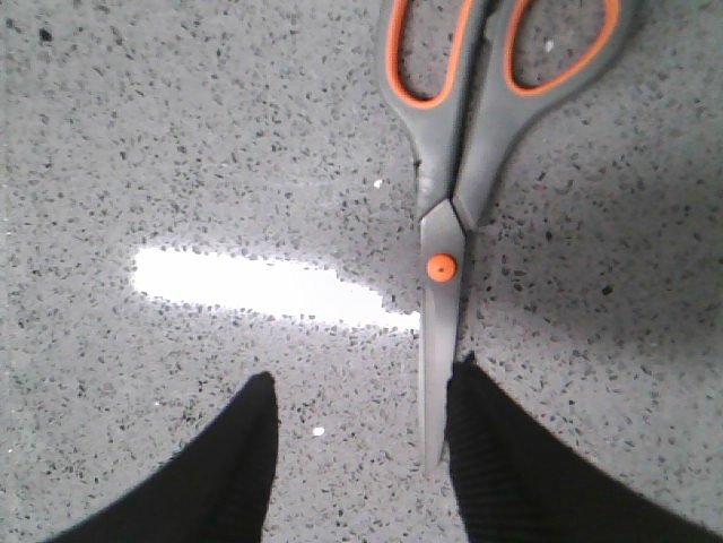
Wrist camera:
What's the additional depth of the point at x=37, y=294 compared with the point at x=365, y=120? 3.1 cm behind.
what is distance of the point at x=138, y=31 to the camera It's roughly 21.3 cm from the lens.
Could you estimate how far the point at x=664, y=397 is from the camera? Looks like 19.6 cm.
